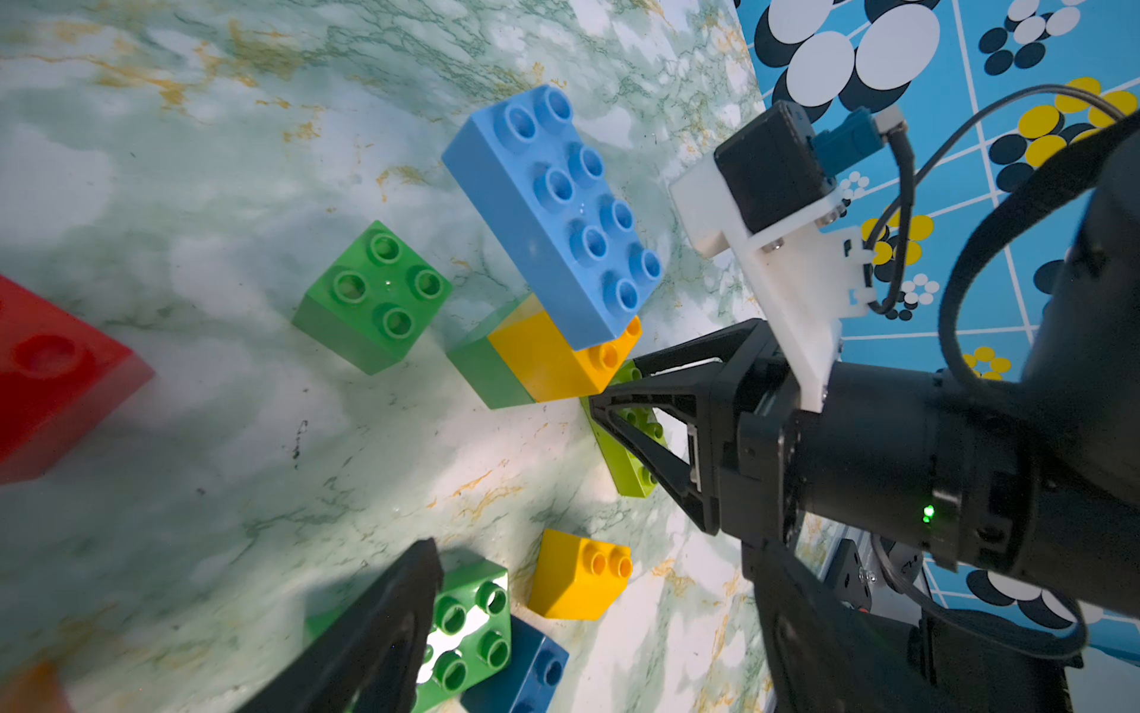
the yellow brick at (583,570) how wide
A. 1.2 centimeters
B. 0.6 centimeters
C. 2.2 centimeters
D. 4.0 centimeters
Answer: D
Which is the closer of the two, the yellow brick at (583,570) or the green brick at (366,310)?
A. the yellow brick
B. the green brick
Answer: B
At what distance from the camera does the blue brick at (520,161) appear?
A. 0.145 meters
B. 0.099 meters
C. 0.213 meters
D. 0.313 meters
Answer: B
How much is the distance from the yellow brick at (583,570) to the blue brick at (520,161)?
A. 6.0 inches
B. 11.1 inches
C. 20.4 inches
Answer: A
